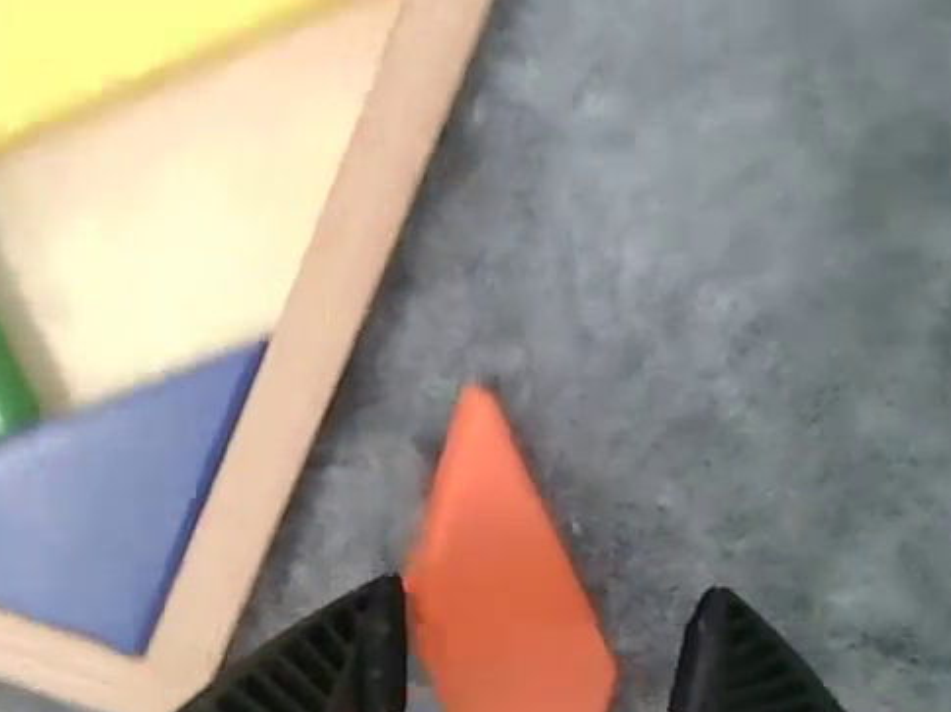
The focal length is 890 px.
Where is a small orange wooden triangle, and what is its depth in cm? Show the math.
Location: (518, 663)
Opposite edges: (425, 668), (586, 594)
Size in the image = sqrt((586 - 425)**2 + (668 - 594)**2) = 177 px
Actual size ~ 2.5 cm
Distance = focal length * actual size / size in the image = 890 * 2.5 / 177 = 12.6 cm
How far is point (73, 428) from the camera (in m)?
0.119
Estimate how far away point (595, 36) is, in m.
0.121
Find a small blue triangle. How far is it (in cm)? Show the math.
Location: (61, 524)
Opposite edges: (35, 427), (118, 650)
Size in the image = sqrt((118 - 35)**2 + (650 - 427)**2) = 238 px
Actual size ~ 3.2 cm
Distance = focal length * actual size / size in the image = 890 * 3.2 / 238 = 12.0 cm
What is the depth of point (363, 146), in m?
0.115
